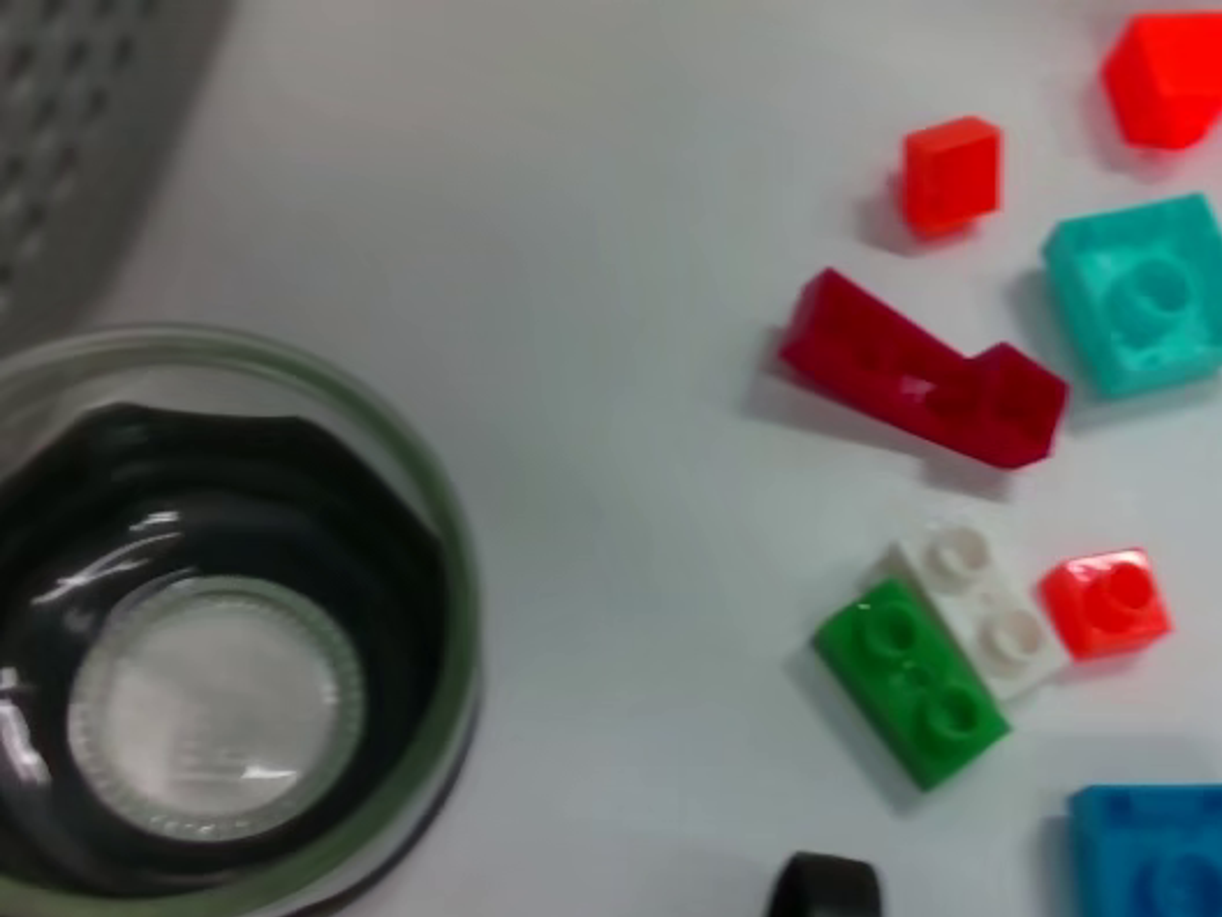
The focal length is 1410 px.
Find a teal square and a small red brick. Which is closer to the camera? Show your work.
Teal square: at (1156, 288), depth ≈ 26.0 cm
Small red brick: at (1109, 603), depth ≈ 23.4 cm
Compare the depths: 23.4 < 26.0
Closer to the camera: small red brick
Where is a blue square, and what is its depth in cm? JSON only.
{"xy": [1186, 885], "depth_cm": 21.8}
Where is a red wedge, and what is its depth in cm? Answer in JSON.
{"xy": [1186, 70], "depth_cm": 26.8}
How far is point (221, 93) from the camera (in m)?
0.24
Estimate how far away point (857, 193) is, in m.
0.26
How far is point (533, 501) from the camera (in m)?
0.23
